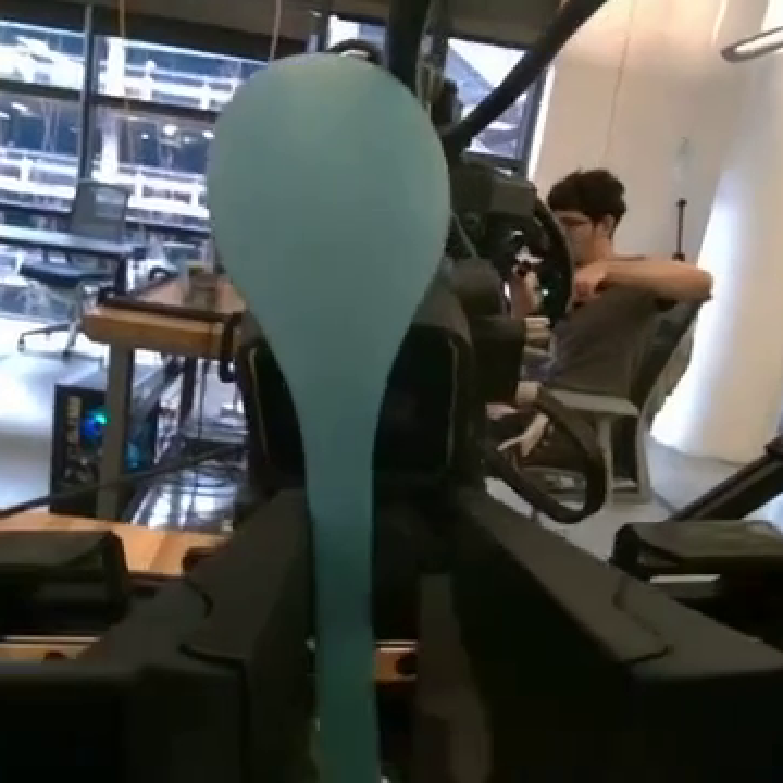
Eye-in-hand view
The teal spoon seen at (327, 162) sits 0.054 meters from the gripper's fingertips.
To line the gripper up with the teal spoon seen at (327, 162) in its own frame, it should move 0.010 meters to the left and 0.053 meters up.
